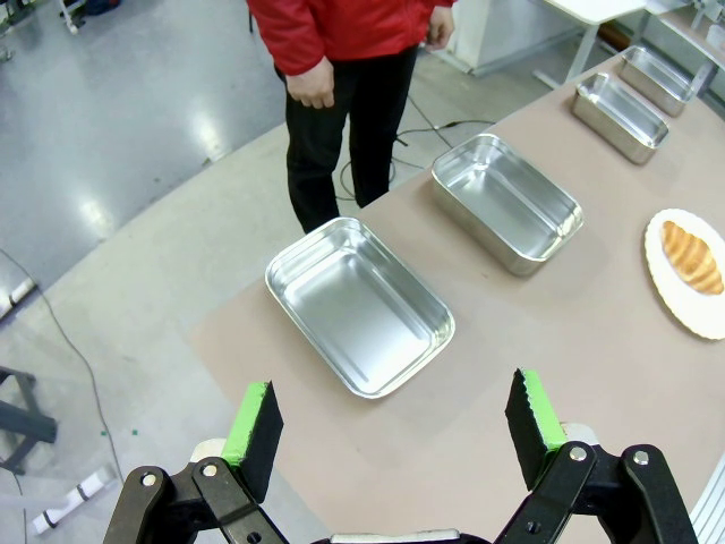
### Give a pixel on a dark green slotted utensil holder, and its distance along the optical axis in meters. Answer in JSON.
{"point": null, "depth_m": null}

